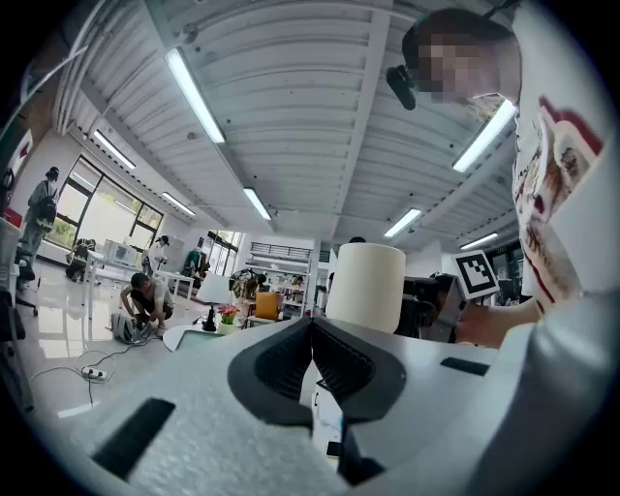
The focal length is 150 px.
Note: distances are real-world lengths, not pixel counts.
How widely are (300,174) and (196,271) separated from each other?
5822 mm

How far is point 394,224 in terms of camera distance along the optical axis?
8.954 feet

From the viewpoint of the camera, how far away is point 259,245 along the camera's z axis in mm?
5608

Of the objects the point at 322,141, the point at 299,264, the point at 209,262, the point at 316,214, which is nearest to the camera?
the point at 322,141

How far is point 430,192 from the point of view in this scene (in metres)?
2.177

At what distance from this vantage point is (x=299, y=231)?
485.4 centimetres

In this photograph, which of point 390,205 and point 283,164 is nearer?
point 283,164

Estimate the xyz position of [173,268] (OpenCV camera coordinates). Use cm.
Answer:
(-500.9, 82.0, 423.7)

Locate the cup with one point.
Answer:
(364, 286)

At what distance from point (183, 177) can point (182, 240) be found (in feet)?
10.095

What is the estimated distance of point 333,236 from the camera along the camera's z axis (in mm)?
4711

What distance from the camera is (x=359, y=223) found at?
3.803m

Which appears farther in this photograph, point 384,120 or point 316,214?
point 316,214

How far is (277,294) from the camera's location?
2540 mm

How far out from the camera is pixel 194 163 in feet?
7.179

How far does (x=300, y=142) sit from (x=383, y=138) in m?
1.118

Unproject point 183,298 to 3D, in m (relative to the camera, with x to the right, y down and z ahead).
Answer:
(-3.976, 1.655, 3.639)

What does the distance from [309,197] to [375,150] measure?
64.56 inches
